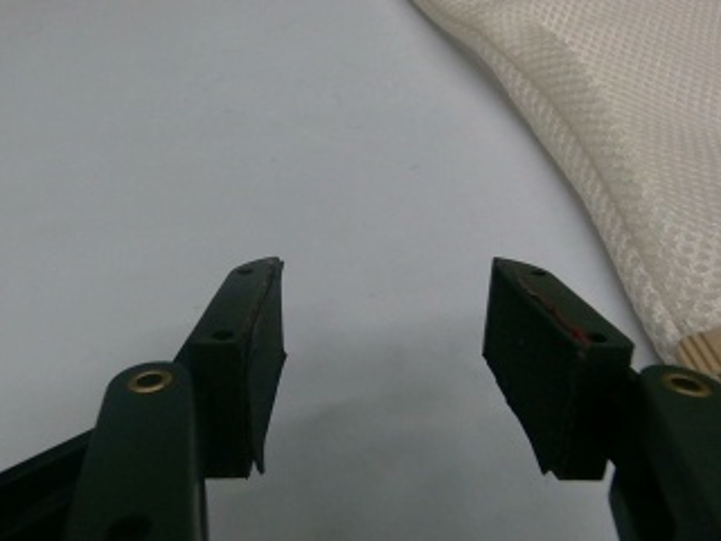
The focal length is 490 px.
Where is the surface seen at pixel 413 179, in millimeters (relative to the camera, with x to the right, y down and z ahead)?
(19, -33, 177)

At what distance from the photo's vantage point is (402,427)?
12.0 centimetres

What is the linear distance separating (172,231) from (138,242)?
0.036 ft

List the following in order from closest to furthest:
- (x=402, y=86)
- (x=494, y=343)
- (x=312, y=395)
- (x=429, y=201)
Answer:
(x=494, y=343)
(x=312, y=395)
(x=429, y=201)
(x=402, y=86)

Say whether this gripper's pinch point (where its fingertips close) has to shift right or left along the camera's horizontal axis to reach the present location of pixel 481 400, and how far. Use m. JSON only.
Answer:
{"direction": "right", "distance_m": 0.026}

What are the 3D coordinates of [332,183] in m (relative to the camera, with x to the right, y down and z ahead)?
(-0.010, -0.031, 0.173)

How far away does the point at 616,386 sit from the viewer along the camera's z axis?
71 millimetres

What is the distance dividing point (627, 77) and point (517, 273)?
155 millimetres

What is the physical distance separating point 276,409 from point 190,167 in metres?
0.099

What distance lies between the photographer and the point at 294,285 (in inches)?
5.68

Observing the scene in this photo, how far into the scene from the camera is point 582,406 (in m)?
0.072

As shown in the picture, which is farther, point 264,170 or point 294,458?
point 264,170

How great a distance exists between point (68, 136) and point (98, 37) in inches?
3.17

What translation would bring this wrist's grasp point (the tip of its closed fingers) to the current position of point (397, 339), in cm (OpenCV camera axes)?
(0.5, 1.2, 2.2)

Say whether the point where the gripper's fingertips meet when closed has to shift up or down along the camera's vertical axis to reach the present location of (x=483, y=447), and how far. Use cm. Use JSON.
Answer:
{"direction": "down", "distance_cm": 3.6}

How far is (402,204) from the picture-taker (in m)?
0.168

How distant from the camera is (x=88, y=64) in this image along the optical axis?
214 millimetres

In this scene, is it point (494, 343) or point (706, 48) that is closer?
point (494, 343)

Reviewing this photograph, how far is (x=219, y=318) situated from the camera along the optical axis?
7.5cm

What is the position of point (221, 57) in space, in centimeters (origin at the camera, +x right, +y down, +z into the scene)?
(-6.4, -9.9, 22.3)

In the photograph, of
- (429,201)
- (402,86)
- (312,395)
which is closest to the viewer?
(312,395)

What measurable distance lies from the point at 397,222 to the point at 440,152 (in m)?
0.042

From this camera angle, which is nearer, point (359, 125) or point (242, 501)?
point (242, 501)

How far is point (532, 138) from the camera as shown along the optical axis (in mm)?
196

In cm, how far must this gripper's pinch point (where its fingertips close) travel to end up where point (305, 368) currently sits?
3.1

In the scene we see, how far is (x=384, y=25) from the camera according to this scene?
0.250 m
